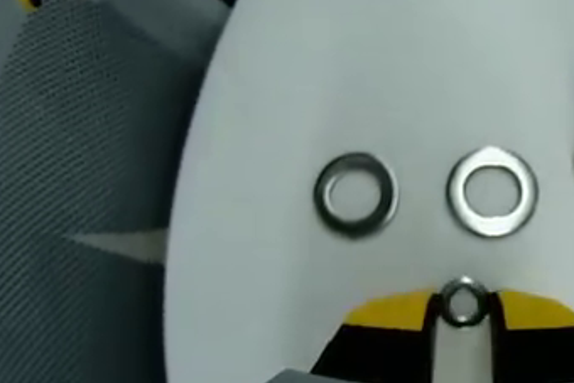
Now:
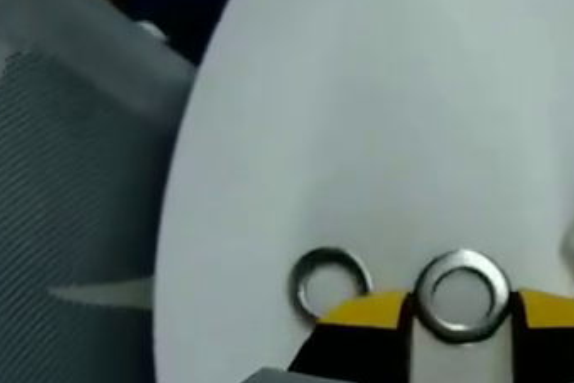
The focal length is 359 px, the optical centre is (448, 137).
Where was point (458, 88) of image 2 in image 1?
[481, 22]
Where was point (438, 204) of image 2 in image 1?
[462, 116]
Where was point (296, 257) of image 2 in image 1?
[324, 164]
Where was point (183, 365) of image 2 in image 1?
[195, 283]
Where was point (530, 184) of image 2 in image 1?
[546, 103]
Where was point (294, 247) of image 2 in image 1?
[323, 155]
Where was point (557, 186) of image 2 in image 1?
[571, 106]
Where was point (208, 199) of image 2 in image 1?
[238, 118]
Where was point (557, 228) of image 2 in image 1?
[572, 142]
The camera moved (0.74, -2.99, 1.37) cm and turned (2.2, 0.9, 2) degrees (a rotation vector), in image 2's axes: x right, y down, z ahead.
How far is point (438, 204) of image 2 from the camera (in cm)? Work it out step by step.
In image 1: (462, 116)
Lens distortion: small
Without the rotation = (462, 116) rotated by (-2.2, -0.9, -2) degrees = (456, 129)
Parallax in y = 129 - 204 = -75 px
Pixels from centre = 129 - 137 = -8 px
Depth = (focal length * move down - pixels from centre * move ahead) / parallax = (359 * (-2.99) - (-8) * 1.37) / (-75) = (-1073.41 - (-10.96)) / (-75) = -1062.45 / (-75) = 14.2 cm
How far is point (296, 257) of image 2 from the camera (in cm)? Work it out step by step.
In image 1: (324, 164)
Lens distortion: too large to triangulate
Estimated depth ~ 13.2 cm
